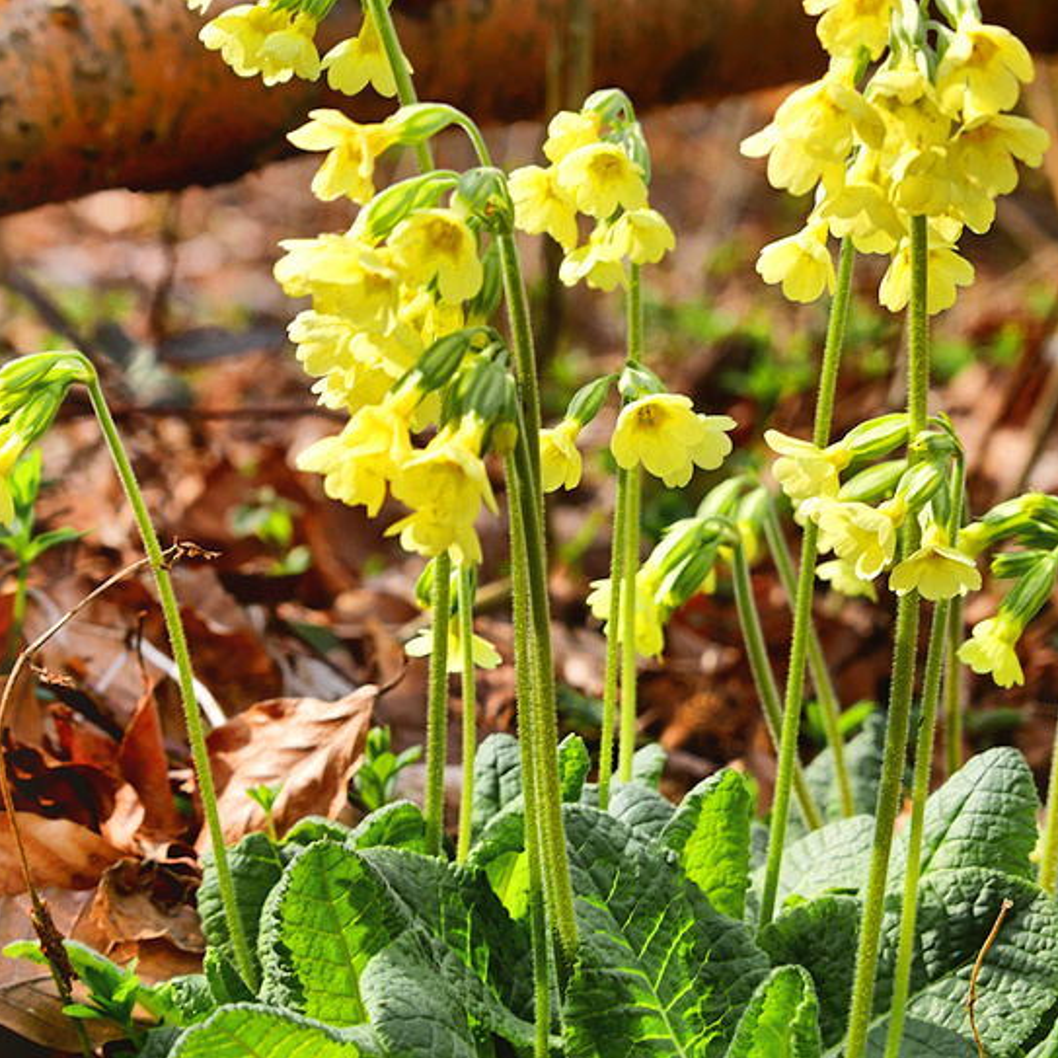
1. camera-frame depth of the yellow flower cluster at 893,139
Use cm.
36.8 centimetres.
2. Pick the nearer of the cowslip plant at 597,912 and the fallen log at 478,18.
The cowslip plant.
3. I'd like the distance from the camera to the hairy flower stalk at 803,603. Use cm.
42.2 centimetres.
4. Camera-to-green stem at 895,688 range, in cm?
39.0 centimetres.
